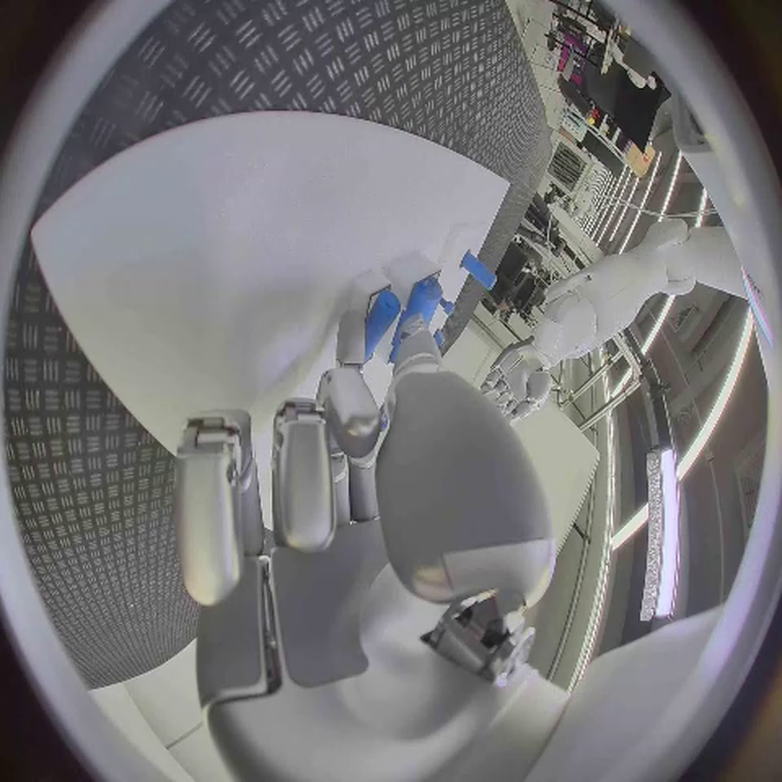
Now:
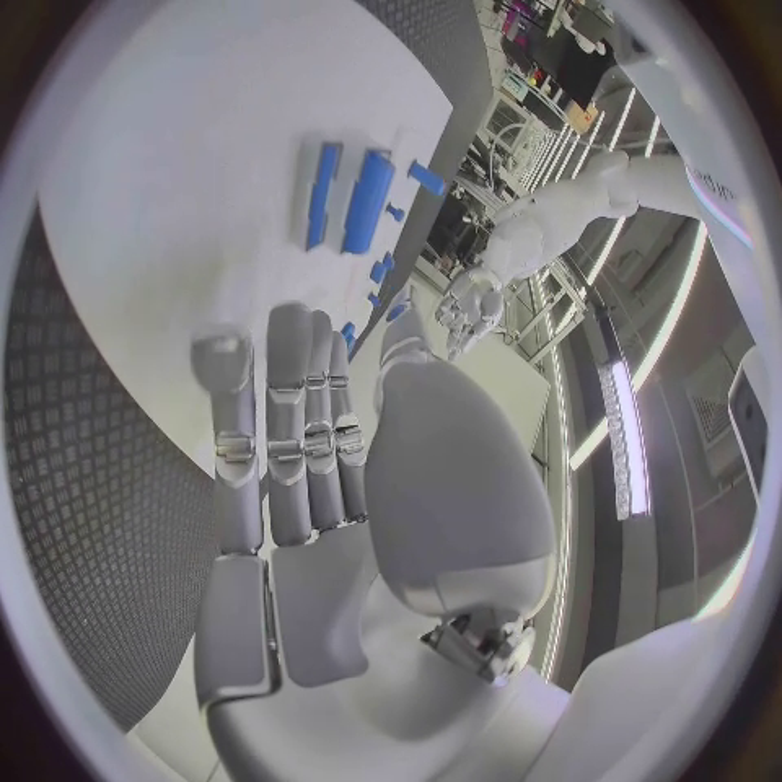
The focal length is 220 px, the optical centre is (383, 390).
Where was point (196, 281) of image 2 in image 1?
[262, 409]
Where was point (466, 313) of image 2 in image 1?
[512, 391]
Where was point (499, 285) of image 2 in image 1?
[548, 365]
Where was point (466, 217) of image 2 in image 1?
[525, 267]
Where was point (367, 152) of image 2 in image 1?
[414, 284]
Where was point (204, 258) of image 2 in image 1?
[268, 395]
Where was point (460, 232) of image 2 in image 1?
[518, 281]
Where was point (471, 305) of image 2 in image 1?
[518, 381]
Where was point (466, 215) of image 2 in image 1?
[525, 266]
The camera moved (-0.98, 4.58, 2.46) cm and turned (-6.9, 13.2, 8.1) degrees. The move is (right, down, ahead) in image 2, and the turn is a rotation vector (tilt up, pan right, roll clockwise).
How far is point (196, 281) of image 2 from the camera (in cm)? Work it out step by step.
Match in image 1: (262, 409)
Lens distortion: too large to triangulate
Depth ≈ 7.1 cm
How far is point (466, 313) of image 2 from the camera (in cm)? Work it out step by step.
Match in image 1: (512, 391)
Lens distortion: too large to triangulate
Depth ≈ 39.1 cm
